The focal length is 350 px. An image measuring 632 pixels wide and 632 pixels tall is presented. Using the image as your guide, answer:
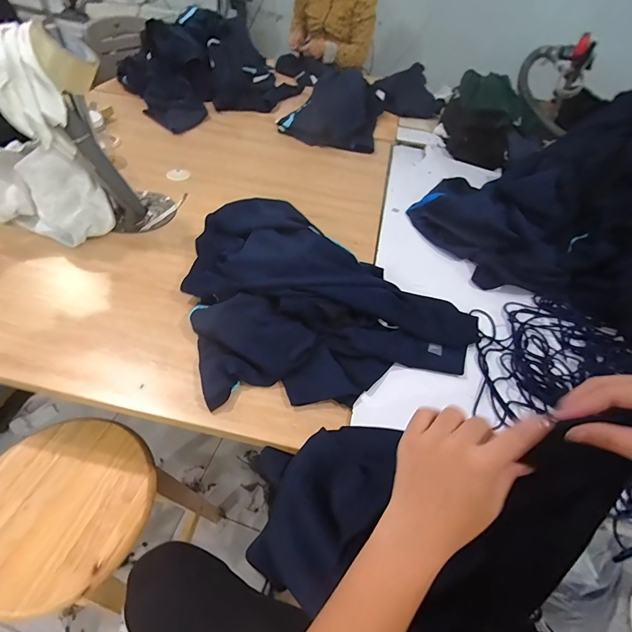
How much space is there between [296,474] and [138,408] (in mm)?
277

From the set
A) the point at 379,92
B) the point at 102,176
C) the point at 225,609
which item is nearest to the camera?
the point at 225,609

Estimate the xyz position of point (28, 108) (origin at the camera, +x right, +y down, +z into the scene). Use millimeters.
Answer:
(-515, -372, 626)

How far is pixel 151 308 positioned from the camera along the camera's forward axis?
68.8 centimetres

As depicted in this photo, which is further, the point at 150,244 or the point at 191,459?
the point at 191,459

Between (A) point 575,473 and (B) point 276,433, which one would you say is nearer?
(A) point 575,473

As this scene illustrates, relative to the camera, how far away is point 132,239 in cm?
80.4

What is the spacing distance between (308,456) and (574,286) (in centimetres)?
68.2

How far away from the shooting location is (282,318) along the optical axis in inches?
24.72

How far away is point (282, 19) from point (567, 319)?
2446 millimetres

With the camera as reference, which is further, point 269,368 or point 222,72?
point 222,72

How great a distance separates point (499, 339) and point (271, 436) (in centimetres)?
48.3

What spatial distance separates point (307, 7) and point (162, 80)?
970 millimetres

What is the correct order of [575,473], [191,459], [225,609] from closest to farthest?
[575,473] < [225,609] < [191,459]

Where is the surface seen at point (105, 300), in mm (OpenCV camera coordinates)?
(-414, -30, 689)

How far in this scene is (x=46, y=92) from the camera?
632mm

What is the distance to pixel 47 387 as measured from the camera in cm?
55.4

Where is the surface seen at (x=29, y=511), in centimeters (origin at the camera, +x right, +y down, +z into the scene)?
(-47.3, 32.2, 57.7)

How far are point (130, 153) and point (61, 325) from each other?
715 mm

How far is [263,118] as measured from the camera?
53.00 inches

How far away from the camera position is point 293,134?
129.4 cm

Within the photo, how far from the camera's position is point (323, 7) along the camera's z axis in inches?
71.04

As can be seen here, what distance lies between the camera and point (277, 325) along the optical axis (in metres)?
0.62
